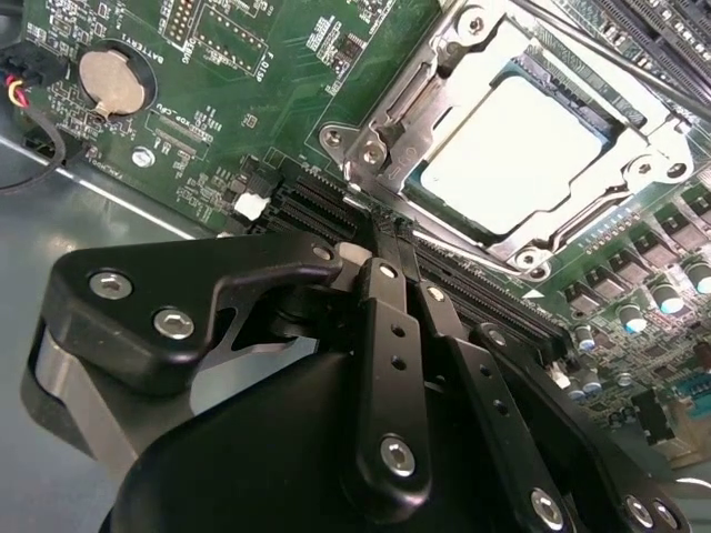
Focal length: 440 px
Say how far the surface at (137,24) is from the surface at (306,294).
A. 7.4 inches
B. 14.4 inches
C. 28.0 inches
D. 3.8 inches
D
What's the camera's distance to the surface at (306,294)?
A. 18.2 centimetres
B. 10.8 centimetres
B
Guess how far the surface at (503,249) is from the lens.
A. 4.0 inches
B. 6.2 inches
B
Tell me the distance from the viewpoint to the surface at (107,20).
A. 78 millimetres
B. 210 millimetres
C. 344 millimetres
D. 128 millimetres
D
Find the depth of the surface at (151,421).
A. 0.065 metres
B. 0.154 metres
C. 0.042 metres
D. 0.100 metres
A
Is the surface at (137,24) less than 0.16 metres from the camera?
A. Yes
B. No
A
